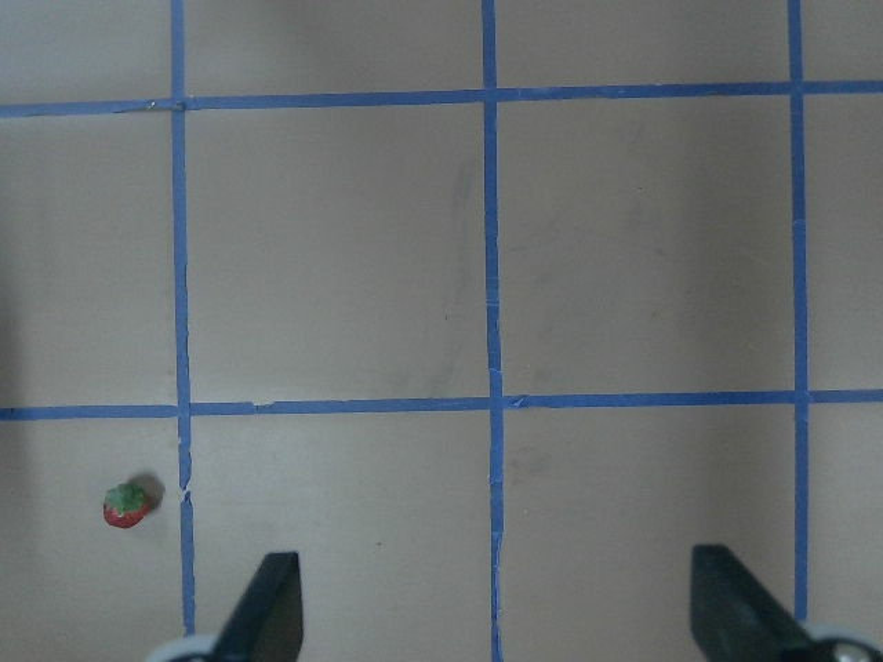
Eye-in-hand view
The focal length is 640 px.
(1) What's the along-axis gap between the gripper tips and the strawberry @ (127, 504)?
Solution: 30 centimeters more.
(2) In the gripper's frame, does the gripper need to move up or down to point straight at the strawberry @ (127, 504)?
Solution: You'd move down.
